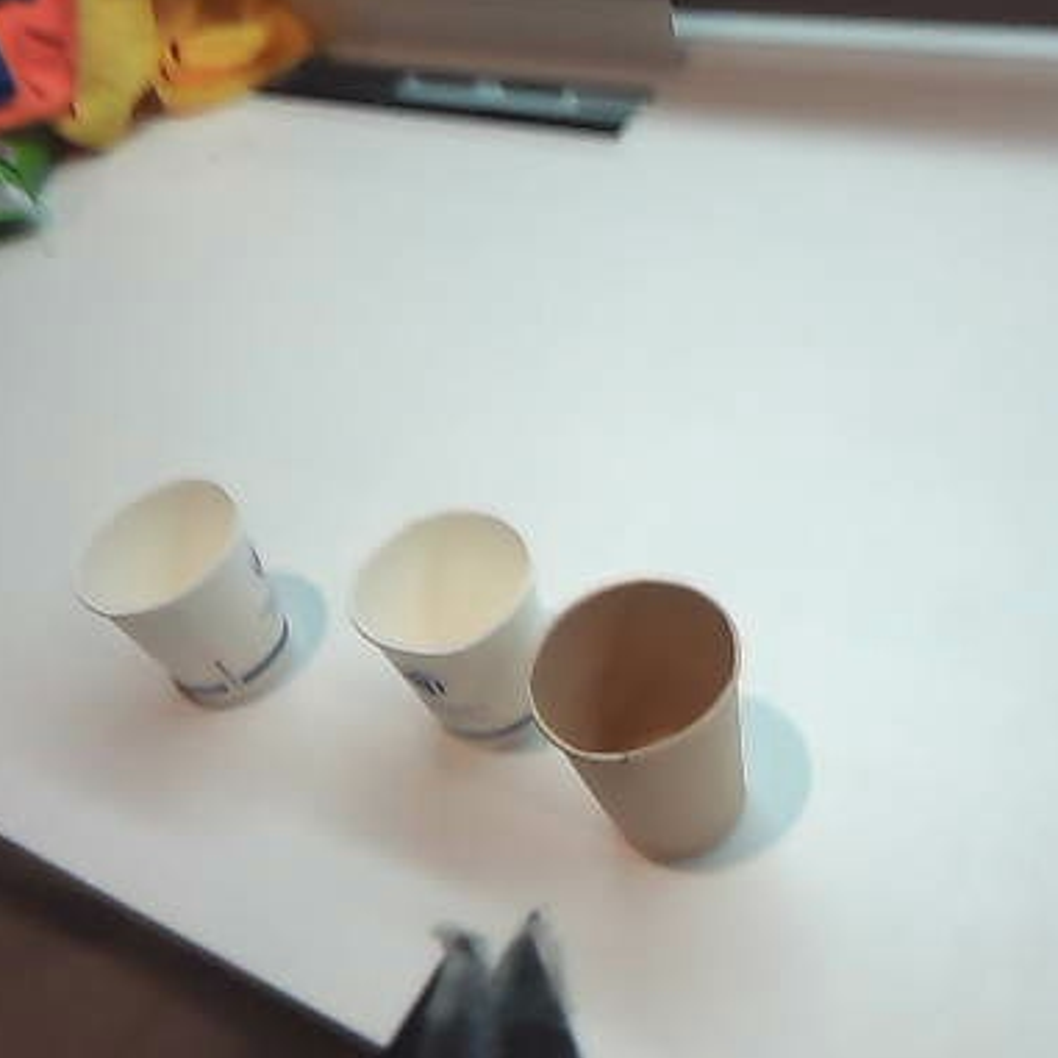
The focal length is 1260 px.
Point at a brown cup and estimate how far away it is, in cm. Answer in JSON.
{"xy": [637, 667], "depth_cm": 48.8}
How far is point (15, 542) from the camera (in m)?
0.69
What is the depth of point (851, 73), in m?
0.86
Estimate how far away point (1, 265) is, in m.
0.91
